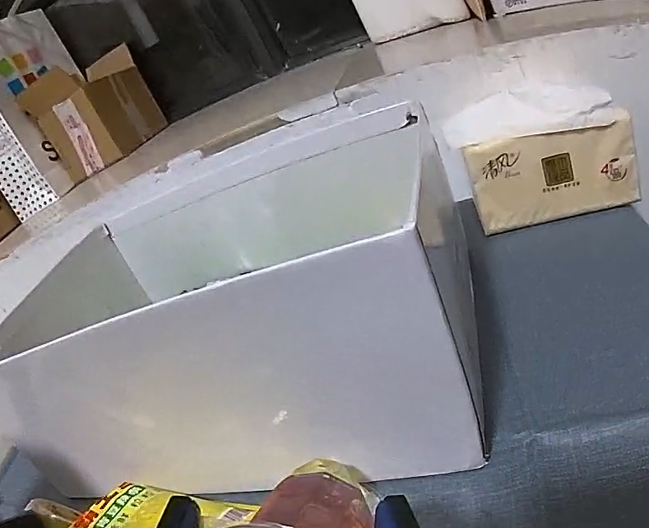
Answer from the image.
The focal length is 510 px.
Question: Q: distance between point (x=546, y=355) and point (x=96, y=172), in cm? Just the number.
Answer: 82.4

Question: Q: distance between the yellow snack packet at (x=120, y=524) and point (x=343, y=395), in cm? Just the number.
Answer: 13.4

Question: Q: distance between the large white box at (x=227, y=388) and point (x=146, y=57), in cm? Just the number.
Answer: 98.2

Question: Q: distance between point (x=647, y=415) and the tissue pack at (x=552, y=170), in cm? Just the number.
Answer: 20.3

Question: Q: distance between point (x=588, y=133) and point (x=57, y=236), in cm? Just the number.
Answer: 54.5

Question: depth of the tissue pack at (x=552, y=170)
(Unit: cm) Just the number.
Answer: 34.1

